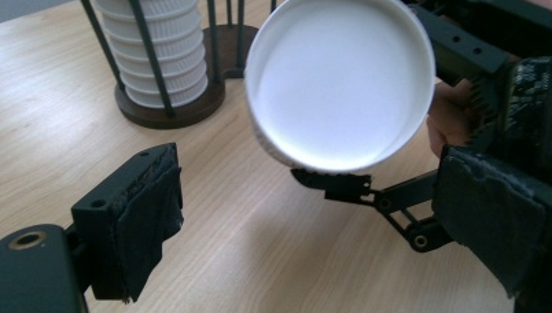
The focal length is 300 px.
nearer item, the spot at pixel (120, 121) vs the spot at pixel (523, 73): spot at pixel (523, 73)
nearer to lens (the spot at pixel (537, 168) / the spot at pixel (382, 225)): spot at pixel (537, 168)
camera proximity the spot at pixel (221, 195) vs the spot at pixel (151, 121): spot at pixel (221, 195)
